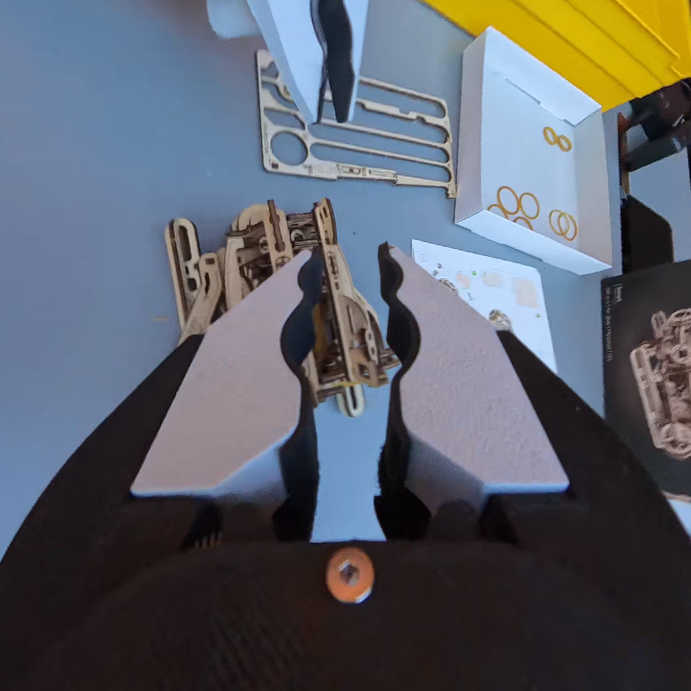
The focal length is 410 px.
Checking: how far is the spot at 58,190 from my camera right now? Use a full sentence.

The spot at 58,190 is at a depth of 8.1 inches.

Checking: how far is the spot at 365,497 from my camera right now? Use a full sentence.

The spot at 365,497 is at a depth of 10.9 inches.

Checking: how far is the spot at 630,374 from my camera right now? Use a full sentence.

The spot at 630,374 is at a depth of 15.0 inches.

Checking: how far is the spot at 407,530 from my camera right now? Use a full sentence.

The spot at 407,530 is at a depth of 10.8 inches.

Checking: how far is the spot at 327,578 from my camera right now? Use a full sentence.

The spot at 327,578 is at a depth of 2.2 inches.

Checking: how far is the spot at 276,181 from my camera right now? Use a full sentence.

The spot at 276,181 is at a depth of 10.3 inches.

